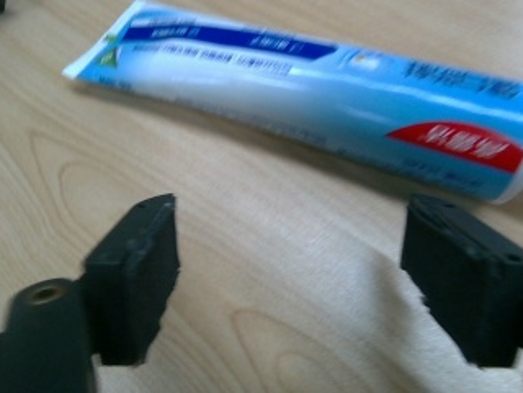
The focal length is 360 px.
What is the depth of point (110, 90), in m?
0.17
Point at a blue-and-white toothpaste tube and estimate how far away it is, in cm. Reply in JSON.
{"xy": [453, 126], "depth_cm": 10.5}
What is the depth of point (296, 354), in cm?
11.2
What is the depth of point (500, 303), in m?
0.07
